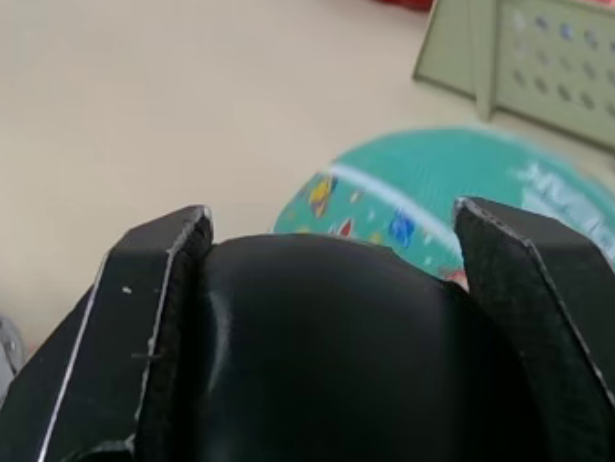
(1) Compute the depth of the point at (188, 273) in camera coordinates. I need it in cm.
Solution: From the lens, the point at (188, 273) is about 8.0 centimetres away.
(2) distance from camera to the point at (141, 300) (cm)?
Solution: The point at (141, 300) has a depth from the camera of 6.8 centimetres.
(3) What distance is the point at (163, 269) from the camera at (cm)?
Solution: Seen from the camera, the point at (163, 269) lies at a depth of 7.3 centimetres.
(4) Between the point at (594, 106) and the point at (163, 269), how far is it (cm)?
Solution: Going straight from the point at (163, 269) to the point at (594, 106) covers 54.5 centimetres.
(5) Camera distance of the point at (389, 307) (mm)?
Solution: Measured from the camera, the point at (389, 307) is 76 millimetres away.
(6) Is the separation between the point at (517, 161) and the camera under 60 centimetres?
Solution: yes
